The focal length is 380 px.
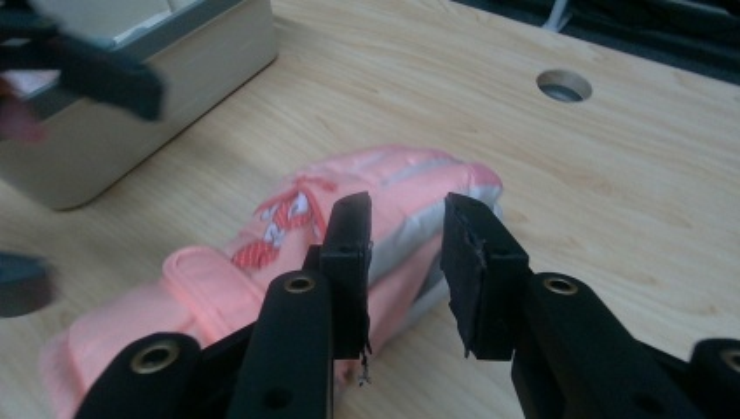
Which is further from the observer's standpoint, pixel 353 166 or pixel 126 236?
pixel 126 236

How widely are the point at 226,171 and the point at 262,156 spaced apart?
1.21 inches

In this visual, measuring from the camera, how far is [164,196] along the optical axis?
0.919 feet

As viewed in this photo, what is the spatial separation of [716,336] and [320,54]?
1.243ft

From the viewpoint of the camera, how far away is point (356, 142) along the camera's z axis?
31.1 cm

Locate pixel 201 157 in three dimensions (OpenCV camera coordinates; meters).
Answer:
(-0.133, -0.042, 0.302)

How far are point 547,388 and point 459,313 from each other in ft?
0.09

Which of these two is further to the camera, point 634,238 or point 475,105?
point 475,105

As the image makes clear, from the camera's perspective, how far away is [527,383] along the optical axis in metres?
0.07

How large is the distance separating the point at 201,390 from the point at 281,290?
0.80 inches

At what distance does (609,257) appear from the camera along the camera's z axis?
24.6 cm

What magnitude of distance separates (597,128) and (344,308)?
321 millimetres

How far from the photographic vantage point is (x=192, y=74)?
297 mm

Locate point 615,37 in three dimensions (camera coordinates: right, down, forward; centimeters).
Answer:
(99.8, -70.0, 151.9)

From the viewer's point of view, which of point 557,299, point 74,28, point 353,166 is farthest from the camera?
point 74,28

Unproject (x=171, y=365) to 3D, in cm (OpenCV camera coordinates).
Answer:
(-3.0, 2.3, 5.7)

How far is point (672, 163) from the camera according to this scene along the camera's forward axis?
291 mm

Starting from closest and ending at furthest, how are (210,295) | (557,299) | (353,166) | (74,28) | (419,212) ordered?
(557,299), (210,295), (419,212), (353,166), (74,28)

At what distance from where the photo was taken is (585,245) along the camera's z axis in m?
0.25

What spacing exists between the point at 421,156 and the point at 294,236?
0.258ft

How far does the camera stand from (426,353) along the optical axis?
0.21m

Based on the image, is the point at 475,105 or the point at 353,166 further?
the point at 475,105

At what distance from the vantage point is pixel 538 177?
0.29 m
